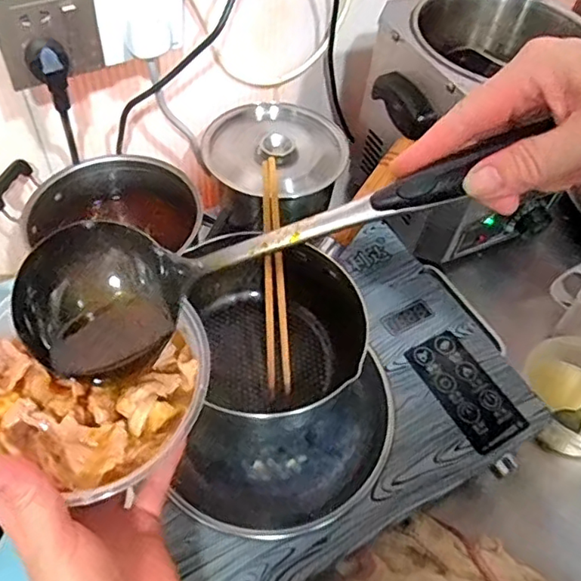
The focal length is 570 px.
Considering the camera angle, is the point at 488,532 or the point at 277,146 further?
the point at 277,146

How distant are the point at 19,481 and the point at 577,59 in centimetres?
31.4

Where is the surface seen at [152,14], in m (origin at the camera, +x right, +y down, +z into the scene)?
(-0.133, -0.266, 0.522)

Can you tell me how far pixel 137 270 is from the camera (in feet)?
1.098

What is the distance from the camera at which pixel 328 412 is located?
0.524 metres

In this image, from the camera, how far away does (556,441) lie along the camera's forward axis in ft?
1.876

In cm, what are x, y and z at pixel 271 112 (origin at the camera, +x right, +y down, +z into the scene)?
(-2.4, -22.5, 70.2)

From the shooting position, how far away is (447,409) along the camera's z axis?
0.541m

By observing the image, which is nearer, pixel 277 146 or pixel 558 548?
pixel 558 548

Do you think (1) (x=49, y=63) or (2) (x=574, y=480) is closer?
(1) (x=49, y=63)

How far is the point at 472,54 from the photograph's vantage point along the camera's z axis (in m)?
0.653

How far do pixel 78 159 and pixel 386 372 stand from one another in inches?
15.94

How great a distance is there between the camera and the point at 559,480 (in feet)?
1.912

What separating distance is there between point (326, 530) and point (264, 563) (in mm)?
54

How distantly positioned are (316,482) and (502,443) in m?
0.171

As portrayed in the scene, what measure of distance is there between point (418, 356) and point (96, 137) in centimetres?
43.6

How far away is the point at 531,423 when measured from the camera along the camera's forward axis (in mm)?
536

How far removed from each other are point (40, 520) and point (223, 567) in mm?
217

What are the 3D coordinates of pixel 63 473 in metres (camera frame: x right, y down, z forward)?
(-0.121, 0.097, 0.310)

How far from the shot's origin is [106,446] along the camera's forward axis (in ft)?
1.058

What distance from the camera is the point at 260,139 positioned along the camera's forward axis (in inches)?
26.92

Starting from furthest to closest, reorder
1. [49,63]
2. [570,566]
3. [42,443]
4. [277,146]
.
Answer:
[277,146] > [570,566] > [49,63] > [42,443]

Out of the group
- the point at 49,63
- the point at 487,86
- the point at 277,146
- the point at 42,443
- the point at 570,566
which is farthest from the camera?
the point at 277,146
